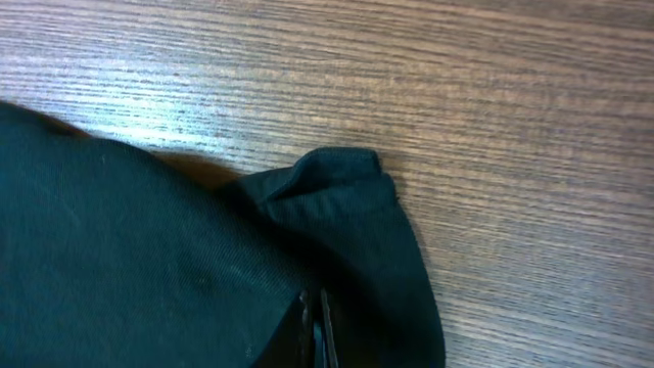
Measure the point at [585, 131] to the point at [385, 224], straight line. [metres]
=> ~0.069 metres
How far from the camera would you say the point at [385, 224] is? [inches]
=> ~4.5 inches
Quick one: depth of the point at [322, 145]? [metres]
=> ~0.120 metres
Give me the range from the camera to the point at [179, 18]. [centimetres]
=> ~12.9 centimetres
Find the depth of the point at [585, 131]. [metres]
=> ~0.103 metres
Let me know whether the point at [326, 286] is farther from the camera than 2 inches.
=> yes
